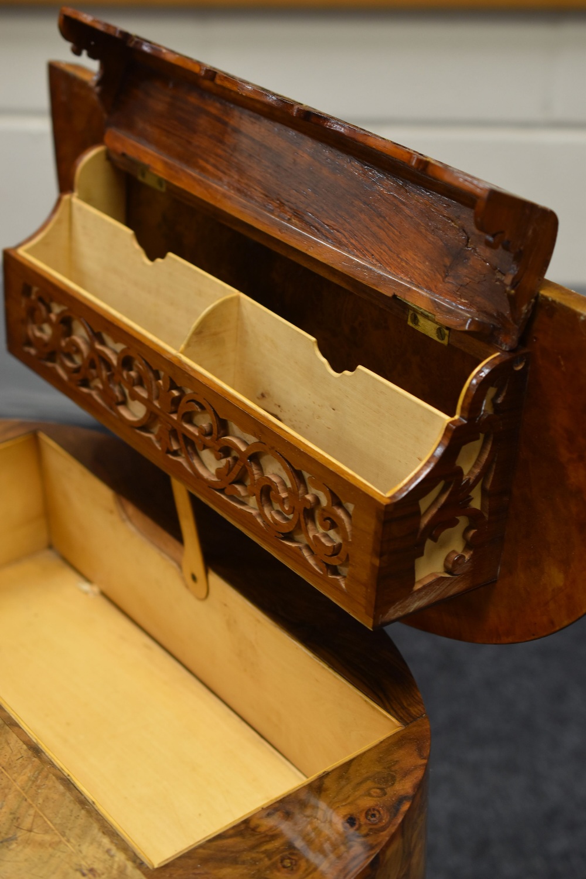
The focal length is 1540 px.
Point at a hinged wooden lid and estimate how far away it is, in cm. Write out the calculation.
Pixel: (320, 188)
Edge pixels: (60, 26), (534, 294)
Size in the image = sqrt((534 - 60)**2 + (294 - 26)**2) = 545 px
Physical size ~ 25.9 cm
Depth = focal length * physical size / size in the image = 1540 * 25.9 / 545 = 73.2 cm
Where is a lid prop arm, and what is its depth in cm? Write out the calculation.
Pixel: (190, 543)
Edge pixels: (177, 480), (201, 600)
Size in the image = sqrt((201 - 177)**2 + (600 - 480)**2) = 122 px
Physical size ~ 6.4 cm
Depth = focal length * physical size / size in the image = 1540 * 6.4 / 122 = 80.8 cm
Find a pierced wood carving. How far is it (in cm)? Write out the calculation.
Pixel: (193, 434)
Edge pixels: (22, 305), (348, 553)
Size in the image = sqrt((348 - 22)**2 + (553 - 305)**2) = 410 px
Physical size ~ 20.1 cm
Depth = focal length * physical size / size in the image = 1540 * 20.1 / 410 = 75.5 cm
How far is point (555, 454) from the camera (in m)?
0.686
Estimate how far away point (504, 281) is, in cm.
66.1
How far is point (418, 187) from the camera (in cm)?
69.5
